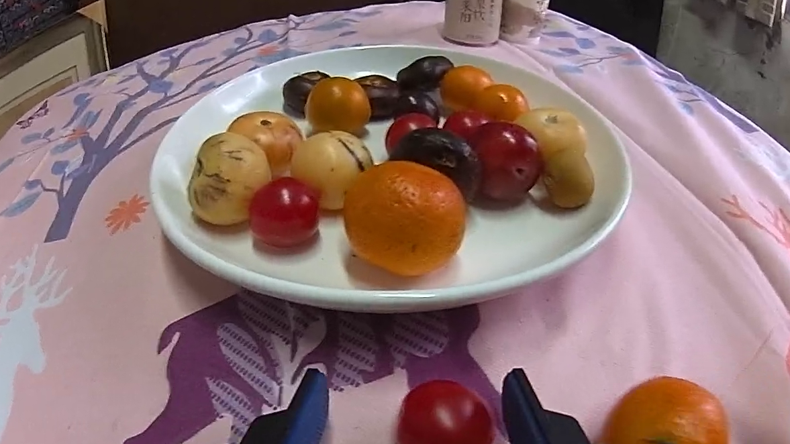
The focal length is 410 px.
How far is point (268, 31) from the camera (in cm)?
43.9
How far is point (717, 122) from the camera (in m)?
0.31
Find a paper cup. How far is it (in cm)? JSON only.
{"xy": [525, 3], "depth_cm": 39.2}
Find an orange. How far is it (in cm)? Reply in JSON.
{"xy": [403, 212], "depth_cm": 13.8}
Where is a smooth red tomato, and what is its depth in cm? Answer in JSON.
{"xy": [443, 424], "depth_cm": 11.1}
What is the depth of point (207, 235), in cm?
16.7
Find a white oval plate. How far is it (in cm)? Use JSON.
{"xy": [511, 249], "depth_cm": 18.1}
